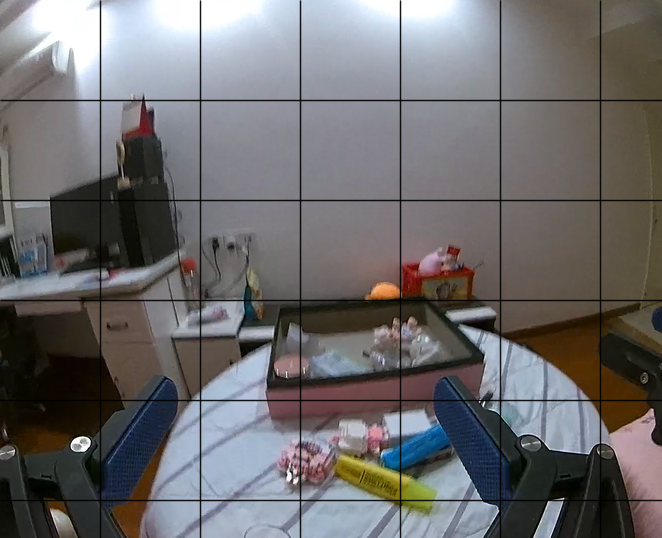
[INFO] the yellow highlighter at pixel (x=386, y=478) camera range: 23 cm
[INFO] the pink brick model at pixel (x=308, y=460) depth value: 25 cm
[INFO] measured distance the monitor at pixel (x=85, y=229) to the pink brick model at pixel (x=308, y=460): 161 cm
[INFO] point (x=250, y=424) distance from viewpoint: 33 cm
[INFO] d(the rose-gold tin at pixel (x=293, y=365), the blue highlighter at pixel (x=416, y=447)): 18 cm
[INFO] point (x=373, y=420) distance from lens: 33 cm
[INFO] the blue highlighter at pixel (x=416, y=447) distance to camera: 26 cm
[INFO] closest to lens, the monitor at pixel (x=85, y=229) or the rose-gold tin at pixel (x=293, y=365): the rose-gold tin
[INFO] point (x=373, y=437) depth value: 29 cm
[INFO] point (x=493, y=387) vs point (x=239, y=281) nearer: point (x=493, y=387)
